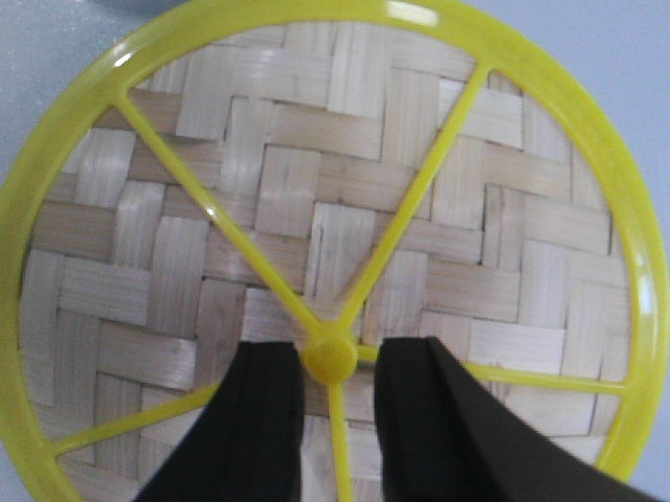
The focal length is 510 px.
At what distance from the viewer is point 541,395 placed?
6.19 inches

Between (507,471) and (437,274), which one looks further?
(437,274)

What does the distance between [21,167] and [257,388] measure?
11.4cm

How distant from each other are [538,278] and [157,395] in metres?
0.118

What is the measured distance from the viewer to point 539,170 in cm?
15.8

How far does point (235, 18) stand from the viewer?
0.156 metres

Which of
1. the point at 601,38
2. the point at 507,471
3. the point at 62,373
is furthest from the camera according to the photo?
the point at 601,38

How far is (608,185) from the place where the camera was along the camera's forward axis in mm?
164

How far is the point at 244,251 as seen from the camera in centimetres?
14.6

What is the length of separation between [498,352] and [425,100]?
0.255 feet

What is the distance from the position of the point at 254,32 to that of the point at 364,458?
0.424ft

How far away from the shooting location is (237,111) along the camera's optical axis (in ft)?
0.499

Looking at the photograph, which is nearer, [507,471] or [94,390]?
[507,471]

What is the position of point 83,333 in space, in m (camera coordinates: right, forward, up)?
(-0.073, 0.154, -0.028)

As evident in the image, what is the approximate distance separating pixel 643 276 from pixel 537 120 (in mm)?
61

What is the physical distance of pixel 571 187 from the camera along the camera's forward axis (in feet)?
0.526

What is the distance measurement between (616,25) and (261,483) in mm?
191

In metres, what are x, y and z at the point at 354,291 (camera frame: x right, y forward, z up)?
(0.006, 0.143, -0.015)

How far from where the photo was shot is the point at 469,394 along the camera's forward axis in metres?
0.089

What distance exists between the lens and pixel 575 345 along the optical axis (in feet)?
0.523

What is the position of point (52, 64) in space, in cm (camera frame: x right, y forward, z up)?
(-9.4, 17.6, 5.9)

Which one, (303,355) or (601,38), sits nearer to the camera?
(303,355)

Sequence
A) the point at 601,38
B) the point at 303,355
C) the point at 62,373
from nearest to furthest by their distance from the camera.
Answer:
1. the point at 303,355
2. the point at 62,373
3. the point at 601,38
